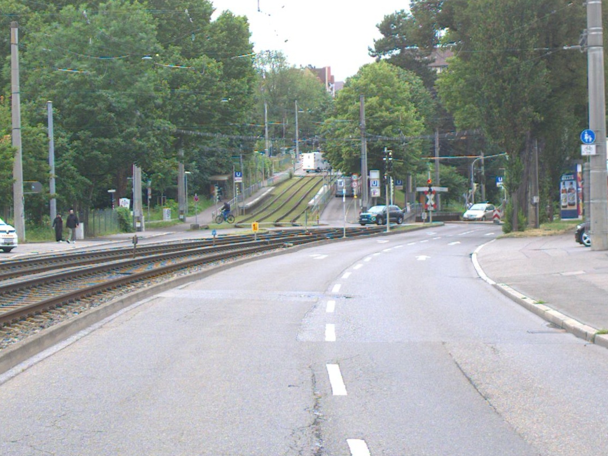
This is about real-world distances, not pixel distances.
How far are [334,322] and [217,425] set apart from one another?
39.2ft

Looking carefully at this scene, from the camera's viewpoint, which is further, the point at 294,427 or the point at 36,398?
the point at 36,398

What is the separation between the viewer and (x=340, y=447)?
12.3 metres

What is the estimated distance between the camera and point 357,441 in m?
12.6

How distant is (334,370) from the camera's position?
17.9m

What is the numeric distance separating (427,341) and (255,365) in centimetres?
391

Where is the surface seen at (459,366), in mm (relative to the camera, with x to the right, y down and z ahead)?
(1531, 1353, 18325)

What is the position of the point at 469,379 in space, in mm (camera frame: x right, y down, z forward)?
(1511, 1376, 17083)

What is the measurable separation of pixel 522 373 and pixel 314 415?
157 inches

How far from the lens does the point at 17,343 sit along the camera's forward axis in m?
19.5

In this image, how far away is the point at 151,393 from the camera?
15.3m

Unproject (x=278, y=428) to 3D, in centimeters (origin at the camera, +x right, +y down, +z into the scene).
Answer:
(-18, 140, 1310)

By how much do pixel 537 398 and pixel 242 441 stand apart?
3.93 m

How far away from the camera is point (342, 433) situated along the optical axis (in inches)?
512

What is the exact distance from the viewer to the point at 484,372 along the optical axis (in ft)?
58.0

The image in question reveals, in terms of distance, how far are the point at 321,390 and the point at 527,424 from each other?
279cm

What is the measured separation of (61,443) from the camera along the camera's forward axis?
12073 mm

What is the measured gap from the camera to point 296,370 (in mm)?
17869

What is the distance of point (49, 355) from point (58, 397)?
374 cm
